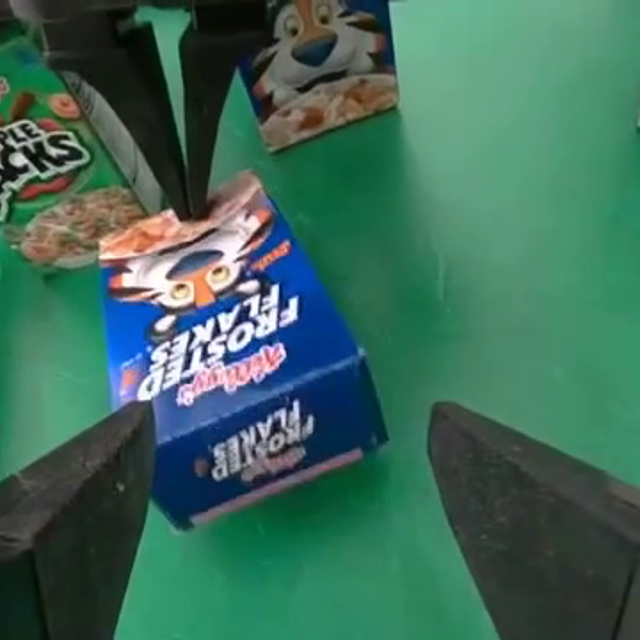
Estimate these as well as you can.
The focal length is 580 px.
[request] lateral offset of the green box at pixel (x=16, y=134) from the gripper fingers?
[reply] Left: 99 mm
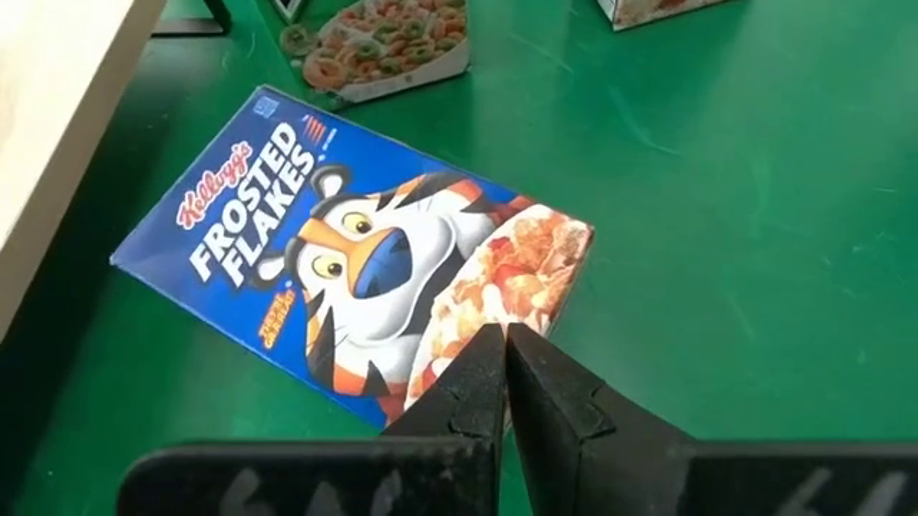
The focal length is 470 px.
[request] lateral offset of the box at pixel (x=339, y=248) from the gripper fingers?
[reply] Left: 43 mm
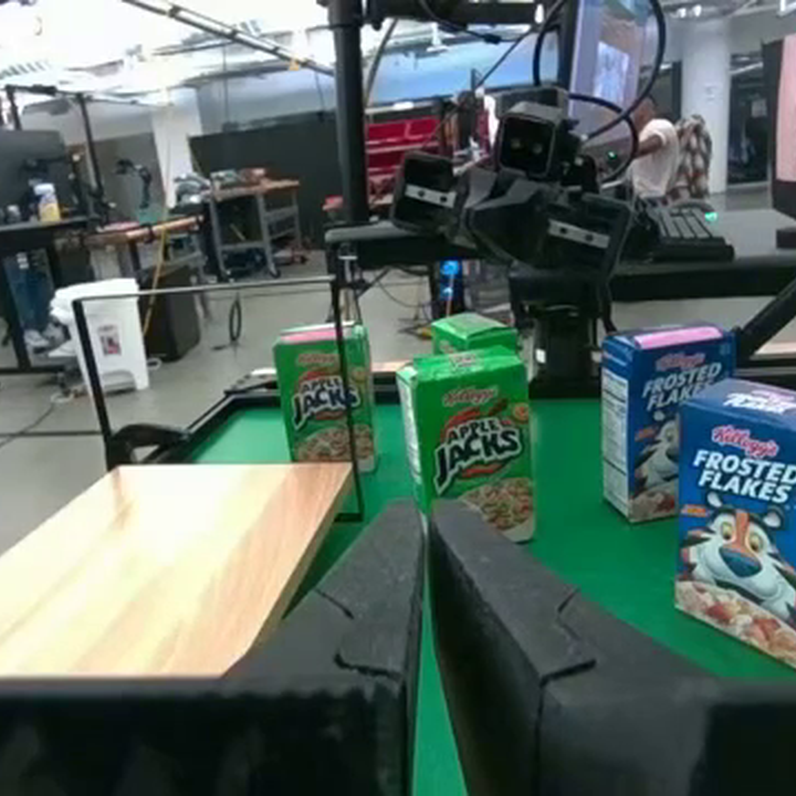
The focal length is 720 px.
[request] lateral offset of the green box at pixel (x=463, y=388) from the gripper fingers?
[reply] Right: 52 mm
